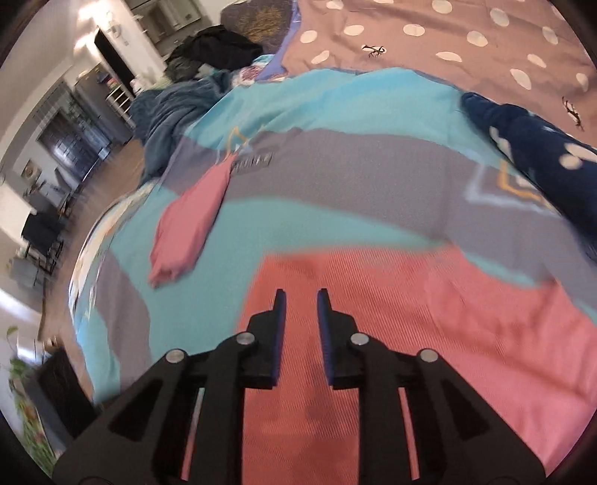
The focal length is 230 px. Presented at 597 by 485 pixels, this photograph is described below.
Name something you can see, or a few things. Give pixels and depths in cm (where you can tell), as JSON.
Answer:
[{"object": "navy dotted cloth", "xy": [541, 160]}, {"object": "spotted brown cover", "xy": [448, 37]}, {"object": "coral garment", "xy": [373, 317], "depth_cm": 15.0}]

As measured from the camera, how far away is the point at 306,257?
0.647 feet

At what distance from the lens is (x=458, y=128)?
308mm

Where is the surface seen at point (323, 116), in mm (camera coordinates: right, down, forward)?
(42, -213, 367)

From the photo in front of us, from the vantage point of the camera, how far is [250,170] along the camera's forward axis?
37.3 centimetres

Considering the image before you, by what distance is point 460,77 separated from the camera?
308mm

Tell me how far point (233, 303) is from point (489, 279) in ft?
0.762

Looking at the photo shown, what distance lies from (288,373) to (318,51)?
83.0cm

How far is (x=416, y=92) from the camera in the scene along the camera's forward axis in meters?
0.332

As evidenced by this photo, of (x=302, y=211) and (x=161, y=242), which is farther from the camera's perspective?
(x=161, y=242)

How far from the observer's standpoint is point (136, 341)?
32.7 centimetres

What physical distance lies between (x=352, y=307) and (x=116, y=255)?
0.629 meters

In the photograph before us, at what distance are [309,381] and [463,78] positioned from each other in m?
0.583

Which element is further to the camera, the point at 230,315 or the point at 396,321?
the point at 230,315

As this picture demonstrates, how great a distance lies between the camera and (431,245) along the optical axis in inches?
6.60

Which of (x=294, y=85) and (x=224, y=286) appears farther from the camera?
(x=294, y=85)

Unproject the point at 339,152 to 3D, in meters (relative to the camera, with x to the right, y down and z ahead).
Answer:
(0.050, -0.104, 0.270)

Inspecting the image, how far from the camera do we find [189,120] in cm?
56.3
